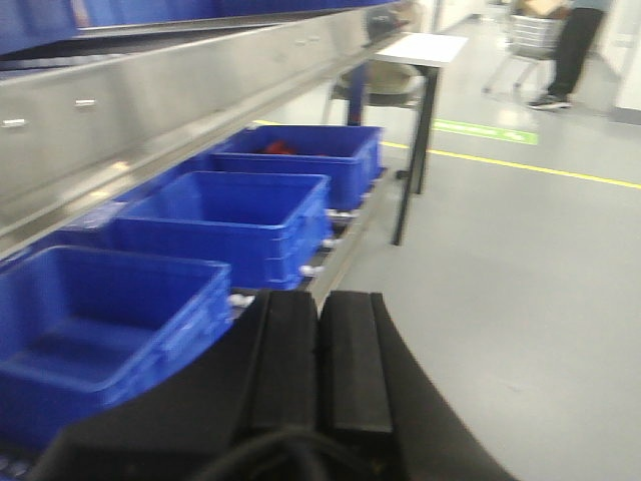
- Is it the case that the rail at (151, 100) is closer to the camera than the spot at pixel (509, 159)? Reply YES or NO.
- YES.
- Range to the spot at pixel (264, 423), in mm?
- That's 70mm.
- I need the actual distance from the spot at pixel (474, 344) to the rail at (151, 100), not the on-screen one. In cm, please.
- About 138.4cm.
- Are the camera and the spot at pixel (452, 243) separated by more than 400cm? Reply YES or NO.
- NO.
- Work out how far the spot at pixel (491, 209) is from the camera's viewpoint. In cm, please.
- Somewhere near 241.6cm.
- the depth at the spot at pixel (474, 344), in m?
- Around 1.561m.
